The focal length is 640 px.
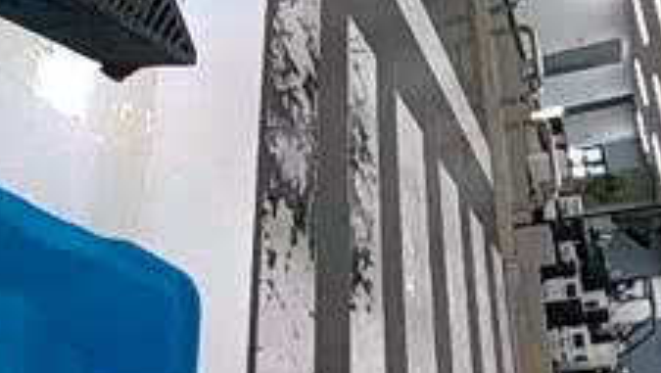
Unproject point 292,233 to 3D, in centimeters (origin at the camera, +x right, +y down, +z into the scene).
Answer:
(-13.3, 17.9, 242.4)

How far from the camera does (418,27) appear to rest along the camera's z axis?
16.249ft

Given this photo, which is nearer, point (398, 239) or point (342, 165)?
point (342, 165)

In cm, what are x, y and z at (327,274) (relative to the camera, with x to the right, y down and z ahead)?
(-0.4, 36.3, 262.3)

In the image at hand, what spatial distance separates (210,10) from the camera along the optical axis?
67.6 centimetres

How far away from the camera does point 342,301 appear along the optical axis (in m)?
2.715

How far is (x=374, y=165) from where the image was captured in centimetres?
341.6

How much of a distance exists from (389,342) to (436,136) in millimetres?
2147

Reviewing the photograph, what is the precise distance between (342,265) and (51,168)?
2.377 metres

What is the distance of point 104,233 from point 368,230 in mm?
2690

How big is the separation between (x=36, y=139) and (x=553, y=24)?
26.573 ft

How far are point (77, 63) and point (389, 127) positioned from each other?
3.322 m

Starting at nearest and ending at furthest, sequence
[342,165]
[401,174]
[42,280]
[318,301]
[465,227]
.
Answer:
[42,280]
[318,301]
[342,165]
[401,174]
[465,227]

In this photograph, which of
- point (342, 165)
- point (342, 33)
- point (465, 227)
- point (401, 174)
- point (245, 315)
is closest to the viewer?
point (245, 315)

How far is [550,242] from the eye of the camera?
7.048 meters

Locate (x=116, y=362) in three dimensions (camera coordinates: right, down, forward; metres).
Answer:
(-0.131, 0.110, 0.412)

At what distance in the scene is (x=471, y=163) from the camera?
19.908ft

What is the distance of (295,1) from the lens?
2873mm

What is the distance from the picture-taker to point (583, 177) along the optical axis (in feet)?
25.359

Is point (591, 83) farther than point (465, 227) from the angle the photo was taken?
Yes

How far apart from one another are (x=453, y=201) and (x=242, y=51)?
4442 mm

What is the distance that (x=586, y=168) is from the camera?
7.722 m

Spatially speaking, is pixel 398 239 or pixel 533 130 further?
pixel 533 130
